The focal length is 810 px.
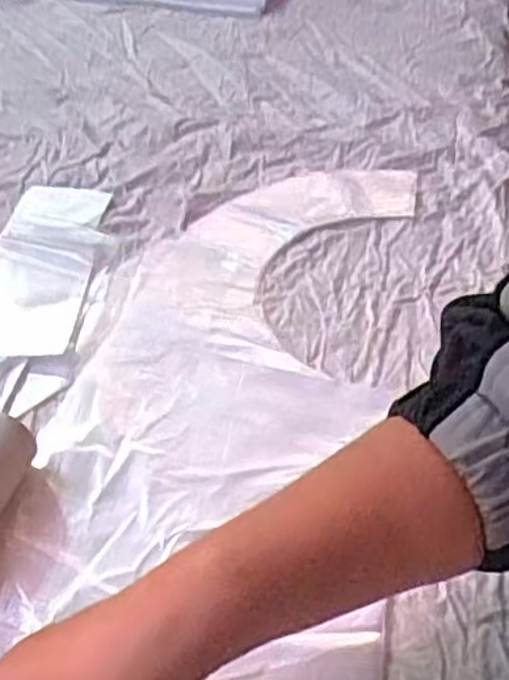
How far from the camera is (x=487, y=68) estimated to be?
808mm

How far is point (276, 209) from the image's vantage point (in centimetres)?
61.6

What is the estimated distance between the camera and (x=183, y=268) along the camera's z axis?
56.5cm

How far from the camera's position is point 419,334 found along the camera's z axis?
0.52 m

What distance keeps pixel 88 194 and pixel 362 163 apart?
21.4cm

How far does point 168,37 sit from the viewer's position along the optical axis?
2.817ft

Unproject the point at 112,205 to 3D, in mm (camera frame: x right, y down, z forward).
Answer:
(-109, -101, 627)

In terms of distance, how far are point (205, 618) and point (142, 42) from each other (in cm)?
71.1

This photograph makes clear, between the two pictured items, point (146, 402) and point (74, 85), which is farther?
point (74, 85)

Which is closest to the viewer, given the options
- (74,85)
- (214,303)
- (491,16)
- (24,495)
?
(24,495)

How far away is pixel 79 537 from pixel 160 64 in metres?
0.55

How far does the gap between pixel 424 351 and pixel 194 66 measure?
0.43 metres

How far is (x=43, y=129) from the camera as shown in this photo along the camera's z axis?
721 millimetres

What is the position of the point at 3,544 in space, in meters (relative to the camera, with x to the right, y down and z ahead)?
(-0.127, 0.103, 0.391)

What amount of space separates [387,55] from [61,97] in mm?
302

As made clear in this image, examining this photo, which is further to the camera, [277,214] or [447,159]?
[447,159]

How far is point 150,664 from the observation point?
0.27 meters

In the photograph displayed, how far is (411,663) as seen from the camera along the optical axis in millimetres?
354

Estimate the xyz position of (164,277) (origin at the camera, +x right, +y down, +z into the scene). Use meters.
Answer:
(-0.062, -0.042, 0.559)

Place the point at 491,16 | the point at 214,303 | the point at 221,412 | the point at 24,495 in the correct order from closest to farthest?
the point at 24,495
the point at 221,412
the point at 214,303
the point at 491,16

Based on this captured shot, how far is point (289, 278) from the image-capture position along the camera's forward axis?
55.9 centimetres

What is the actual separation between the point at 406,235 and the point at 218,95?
26.2cm

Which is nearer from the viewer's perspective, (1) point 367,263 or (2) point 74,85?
(1) point 367,263
